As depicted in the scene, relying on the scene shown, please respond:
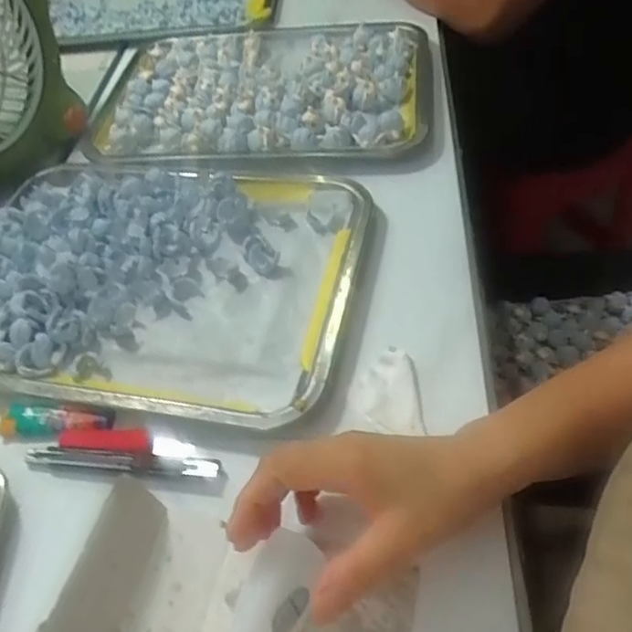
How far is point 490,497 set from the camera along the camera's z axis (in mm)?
321

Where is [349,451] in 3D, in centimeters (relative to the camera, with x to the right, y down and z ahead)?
(1.7, 6.9, 32.1)

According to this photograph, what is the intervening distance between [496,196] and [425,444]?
88.4 cm

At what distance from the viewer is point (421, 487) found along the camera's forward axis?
30.8 centimetres

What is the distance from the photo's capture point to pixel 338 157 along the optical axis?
0.583 m

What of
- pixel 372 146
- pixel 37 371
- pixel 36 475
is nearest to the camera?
pixel 36 475

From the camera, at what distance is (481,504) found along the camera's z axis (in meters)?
0.318

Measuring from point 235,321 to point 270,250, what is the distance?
77 millimetres

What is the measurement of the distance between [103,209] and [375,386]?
295 millimetres

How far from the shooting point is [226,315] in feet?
1.628

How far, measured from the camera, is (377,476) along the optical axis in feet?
1.017

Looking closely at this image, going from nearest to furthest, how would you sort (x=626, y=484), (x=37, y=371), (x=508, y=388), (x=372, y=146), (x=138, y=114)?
(x=626, y=484), (x=37, y=371), (x=372, y=146), (x=138, y=114), (x=508, y=388)

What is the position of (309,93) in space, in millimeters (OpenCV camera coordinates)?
(-7, -234, 664)

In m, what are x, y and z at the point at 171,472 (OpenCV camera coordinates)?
(-0.093, 0.101, 0.406)

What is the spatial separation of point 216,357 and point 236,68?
0.386m

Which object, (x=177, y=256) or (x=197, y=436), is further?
(x=177, y=256)

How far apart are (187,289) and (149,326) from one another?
44mm

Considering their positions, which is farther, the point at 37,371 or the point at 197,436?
the point at 37,371

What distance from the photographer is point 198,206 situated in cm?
55.9

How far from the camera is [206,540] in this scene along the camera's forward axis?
37.7cm

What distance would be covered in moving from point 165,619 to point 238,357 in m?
0.187

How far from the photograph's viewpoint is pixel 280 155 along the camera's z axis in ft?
1.954

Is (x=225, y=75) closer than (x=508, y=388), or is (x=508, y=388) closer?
(x=225, y=75)
